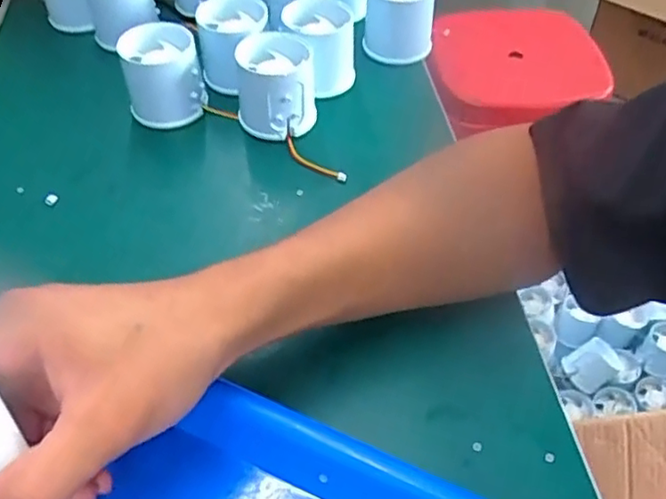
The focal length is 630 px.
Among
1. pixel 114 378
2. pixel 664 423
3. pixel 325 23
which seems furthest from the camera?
pixel 664 423

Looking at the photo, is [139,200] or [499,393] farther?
[139,200]

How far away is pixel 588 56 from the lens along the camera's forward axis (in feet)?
3.129

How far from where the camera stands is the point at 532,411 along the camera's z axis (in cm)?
30.1

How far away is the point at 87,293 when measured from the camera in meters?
0.234

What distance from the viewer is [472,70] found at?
3.456 ft

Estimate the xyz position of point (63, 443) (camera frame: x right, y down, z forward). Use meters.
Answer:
(-0.089, 0.064, 0.206)

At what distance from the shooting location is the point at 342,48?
0.458 metres

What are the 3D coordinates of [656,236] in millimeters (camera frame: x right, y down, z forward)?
(120, -5, 233)

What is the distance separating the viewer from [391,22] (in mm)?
470

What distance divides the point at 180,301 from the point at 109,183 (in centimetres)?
18.9

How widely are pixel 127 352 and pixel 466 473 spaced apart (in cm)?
16.1

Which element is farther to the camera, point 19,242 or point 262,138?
point 262,138

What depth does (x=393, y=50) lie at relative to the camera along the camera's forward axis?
1.602ft

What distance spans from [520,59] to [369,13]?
0.589 m

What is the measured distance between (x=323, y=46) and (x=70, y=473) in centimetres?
32.7

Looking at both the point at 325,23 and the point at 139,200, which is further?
the point at 325,23

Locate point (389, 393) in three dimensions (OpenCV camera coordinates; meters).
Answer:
(0.028, 0.071, 0.307)

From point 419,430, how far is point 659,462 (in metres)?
0.454

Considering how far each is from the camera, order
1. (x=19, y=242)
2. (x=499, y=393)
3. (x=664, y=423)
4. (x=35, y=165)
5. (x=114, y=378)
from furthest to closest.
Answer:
(x=664, y=423)
(x=35, y=165)
(x=19, y=242)
(x=499, y=393)
(x=114, y=378)

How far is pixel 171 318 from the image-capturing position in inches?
9.43

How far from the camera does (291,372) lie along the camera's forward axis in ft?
1.030

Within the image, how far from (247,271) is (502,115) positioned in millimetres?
712
